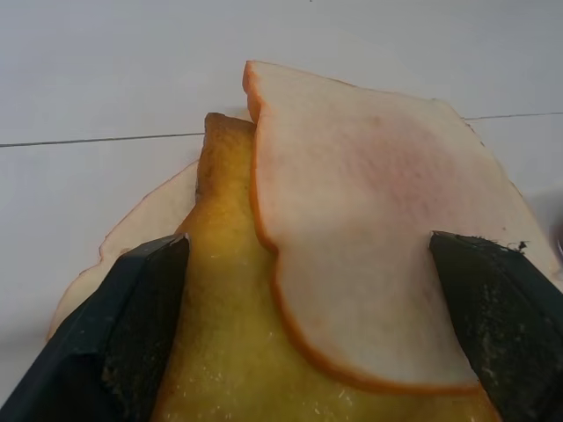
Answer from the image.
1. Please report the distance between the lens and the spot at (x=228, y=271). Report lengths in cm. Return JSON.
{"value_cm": 9.6}
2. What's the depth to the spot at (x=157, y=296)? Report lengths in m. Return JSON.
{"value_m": 0.076}
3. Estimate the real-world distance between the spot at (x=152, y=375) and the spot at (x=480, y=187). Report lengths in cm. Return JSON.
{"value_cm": 13.0}
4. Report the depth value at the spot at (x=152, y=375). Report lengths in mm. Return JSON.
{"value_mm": 74}
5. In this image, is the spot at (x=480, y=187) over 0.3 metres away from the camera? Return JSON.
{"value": false}
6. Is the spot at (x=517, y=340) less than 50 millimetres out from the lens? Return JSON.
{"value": false}
